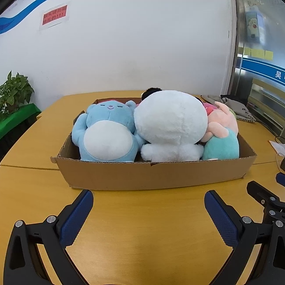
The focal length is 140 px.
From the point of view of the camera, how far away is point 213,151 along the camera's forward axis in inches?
10.42

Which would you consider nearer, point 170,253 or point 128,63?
point 170,253

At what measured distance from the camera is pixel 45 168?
11.55 inches

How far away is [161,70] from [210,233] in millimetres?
961

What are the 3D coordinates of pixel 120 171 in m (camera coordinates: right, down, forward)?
(-0.038, 0.049, 0.220)

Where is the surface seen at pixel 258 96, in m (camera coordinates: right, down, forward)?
(0.881, -0.371, 0.696)

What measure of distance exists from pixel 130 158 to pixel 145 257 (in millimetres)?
192

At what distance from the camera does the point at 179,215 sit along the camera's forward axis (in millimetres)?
219

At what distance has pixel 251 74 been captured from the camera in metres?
0.707

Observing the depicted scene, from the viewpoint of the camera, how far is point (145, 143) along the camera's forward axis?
30.6 centimetres

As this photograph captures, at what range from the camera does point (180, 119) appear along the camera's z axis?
9.29 inches

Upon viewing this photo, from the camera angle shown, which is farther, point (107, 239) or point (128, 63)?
point (128, 63)

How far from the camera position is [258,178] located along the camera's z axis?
0.935 ft

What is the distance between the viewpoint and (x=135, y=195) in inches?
10.15

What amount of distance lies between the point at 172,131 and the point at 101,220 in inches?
8.23

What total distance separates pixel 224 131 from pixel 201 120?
2.52 inches

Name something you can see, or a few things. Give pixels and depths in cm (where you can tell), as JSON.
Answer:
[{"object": "white wall", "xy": [129, 50], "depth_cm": 74.9}, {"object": "metal-framed glass partition", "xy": [282, 92]}, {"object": "yellow table", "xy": [151, 218], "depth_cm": 21.4}, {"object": "blue band", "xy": [282, 77]}, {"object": "red notice", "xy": [54, 16]}, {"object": "cardboard box", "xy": [151, 175], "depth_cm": 23.2}]

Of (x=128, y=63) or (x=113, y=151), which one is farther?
(x=128, y=63)
